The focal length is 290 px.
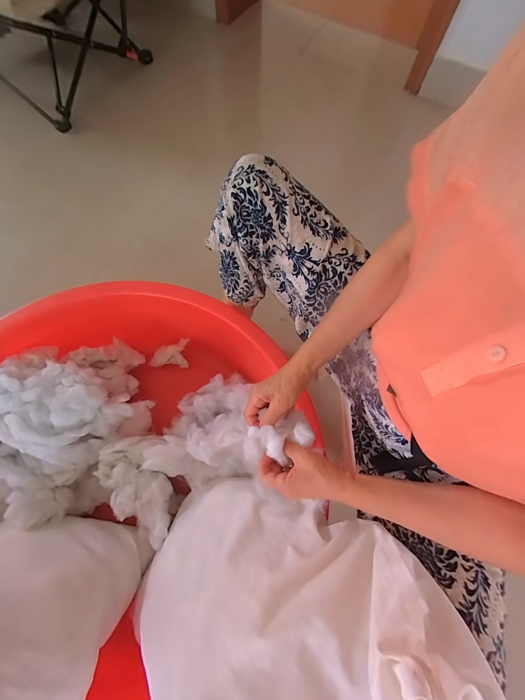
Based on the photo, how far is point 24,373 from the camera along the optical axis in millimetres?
534

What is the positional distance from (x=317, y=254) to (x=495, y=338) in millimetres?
283

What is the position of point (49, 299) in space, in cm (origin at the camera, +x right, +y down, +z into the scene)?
(-40.4, -9.6, 54.4)

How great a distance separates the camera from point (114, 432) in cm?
54.7

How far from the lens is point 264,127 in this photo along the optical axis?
4.136 feet

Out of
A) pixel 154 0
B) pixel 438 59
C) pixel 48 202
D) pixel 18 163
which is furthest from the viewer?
pixel 48 202

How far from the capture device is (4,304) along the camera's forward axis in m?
1.791

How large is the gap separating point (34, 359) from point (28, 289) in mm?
1570

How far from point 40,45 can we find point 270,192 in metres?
0.877

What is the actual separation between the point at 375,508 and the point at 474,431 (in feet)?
0.546

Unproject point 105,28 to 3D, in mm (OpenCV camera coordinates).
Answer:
(-403, -824, 736)

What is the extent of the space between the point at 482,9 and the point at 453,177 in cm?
120.3

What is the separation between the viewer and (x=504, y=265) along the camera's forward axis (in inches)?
6.90

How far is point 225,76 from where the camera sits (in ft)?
3.282

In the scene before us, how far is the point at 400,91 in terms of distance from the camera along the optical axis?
130.6 cm

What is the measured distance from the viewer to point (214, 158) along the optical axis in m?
1.289

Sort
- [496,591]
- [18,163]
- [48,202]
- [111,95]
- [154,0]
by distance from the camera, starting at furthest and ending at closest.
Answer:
[48,202] > [18,163] > [111,95] > [154,0] > [496,591]

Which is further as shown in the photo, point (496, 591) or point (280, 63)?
point (280, 63)

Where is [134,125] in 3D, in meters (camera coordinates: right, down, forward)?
(-0.428, -0.749, 0.956)

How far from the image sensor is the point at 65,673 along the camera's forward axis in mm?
345

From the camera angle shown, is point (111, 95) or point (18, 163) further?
point (18, 163)

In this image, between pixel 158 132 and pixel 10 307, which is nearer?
pixel 158 132

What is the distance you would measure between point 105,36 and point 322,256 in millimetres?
916
